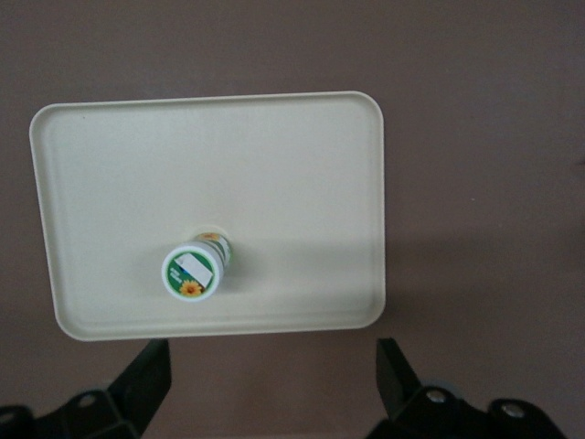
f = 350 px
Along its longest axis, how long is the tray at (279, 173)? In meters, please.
Maybe 0.384 m.
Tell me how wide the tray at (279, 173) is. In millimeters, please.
About 273 mm, judging by the image.
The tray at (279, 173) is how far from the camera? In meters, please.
Its depth is about 0.396 m.
